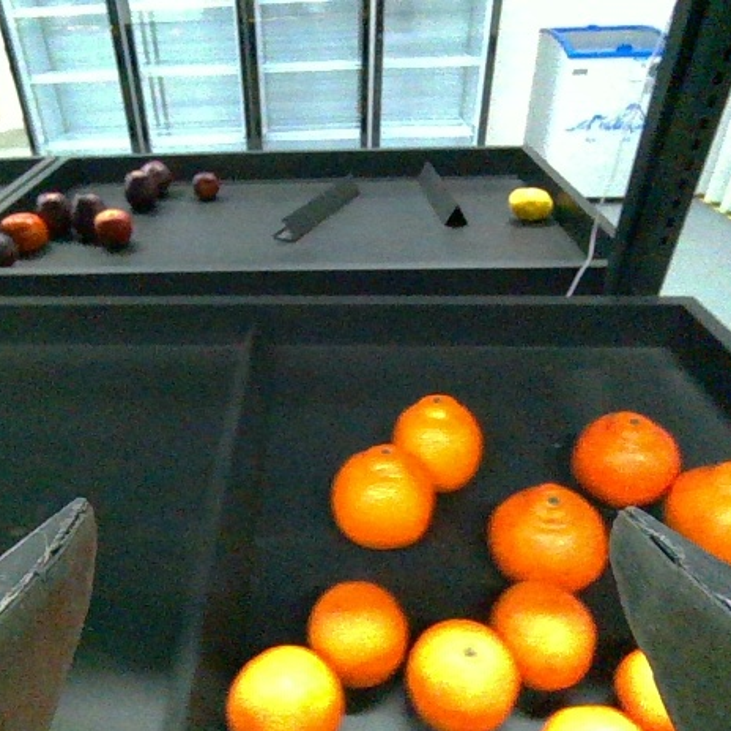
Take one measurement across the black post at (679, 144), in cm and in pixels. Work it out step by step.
Real size ≈ 8.1 cm
Edges: (644, 132), (706, 154)
Apparent size = √((706 - 644)² + (154 - 132)²) = 66 px
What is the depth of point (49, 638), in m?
0.083
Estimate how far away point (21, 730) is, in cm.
7.8
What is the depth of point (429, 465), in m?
0.617
